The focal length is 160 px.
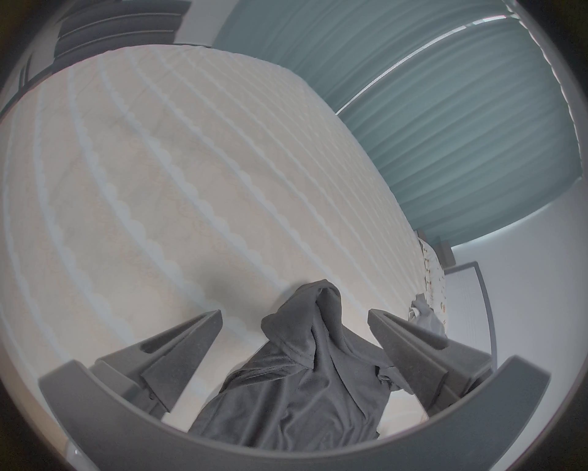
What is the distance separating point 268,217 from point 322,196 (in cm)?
16.5

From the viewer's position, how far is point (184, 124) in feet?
0.599

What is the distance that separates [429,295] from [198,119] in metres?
1.271

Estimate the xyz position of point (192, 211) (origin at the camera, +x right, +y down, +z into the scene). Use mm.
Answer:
(-115, -28, 163)

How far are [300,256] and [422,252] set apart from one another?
1266 mm

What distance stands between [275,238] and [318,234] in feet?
0.321

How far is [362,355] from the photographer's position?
242mm

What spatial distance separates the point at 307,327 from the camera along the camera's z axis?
158mm

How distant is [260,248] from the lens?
0.673 ft

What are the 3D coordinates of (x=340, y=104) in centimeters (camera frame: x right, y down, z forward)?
(37.5, -105.0, 102.3)

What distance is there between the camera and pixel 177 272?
0.134 m

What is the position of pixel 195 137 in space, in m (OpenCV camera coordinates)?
(-0.145, -0.145, 0.190)

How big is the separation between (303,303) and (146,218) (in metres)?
0.187

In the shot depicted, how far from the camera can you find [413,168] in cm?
106.8

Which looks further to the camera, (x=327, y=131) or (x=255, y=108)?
(x=327, y=131)

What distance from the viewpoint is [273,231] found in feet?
0.746

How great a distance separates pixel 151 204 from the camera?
5.26 inches

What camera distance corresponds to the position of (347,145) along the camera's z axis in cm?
66.8

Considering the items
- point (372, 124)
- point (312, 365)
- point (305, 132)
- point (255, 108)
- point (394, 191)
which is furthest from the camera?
point (394, 191)

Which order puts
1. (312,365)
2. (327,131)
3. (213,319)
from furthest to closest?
(327,131), (312,365), (213,319)

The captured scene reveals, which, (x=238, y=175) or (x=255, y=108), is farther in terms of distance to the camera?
(x=255, y=108)

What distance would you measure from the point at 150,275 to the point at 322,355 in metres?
0.218

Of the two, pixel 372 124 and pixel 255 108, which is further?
pixel 372 124
